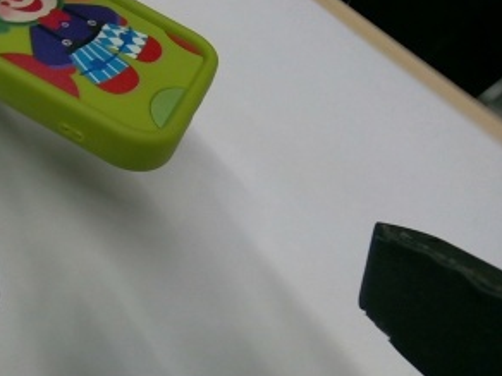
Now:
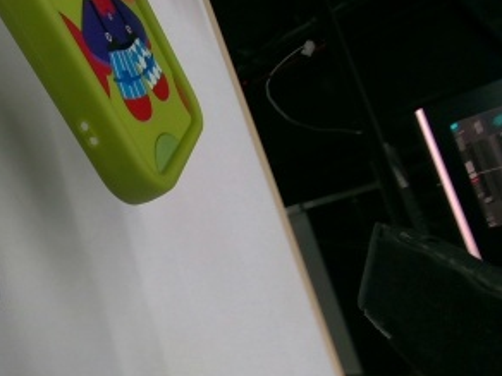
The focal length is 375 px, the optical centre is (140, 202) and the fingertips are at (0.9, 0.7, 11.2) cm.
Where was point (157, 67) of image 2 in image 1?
[139, 36]
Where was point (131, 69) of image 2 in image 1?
[102, 55]
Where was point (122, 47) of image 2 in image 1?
[86, 41]
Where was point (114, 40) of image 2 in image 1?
[74, 41]
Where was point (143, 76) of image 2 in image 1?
[120, 52]
